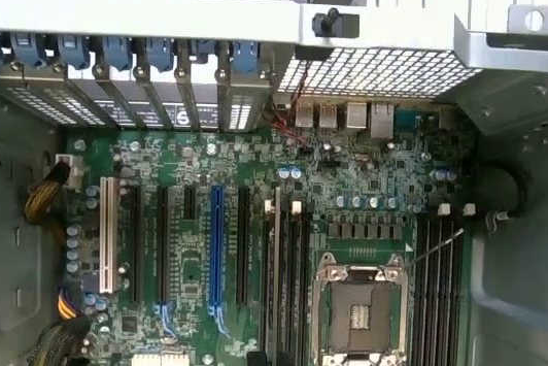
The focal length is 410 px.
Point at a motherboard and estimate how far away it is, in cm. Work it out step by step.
Location: (217, 247)
Opposite edges: (65, 269), (464, 262)
Span in pixels = √((464 - 65)² + (269 - 262)²) = 399 px
Physical span ≈ 31.2 cm
Depth = focal length · physical span / span in pixels = 410 · 31.2 / 399 = 32.1 cm
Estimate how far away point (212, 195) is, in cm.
30.7
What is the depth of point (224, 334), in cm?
32.1
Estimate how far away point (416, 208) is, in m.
0.317
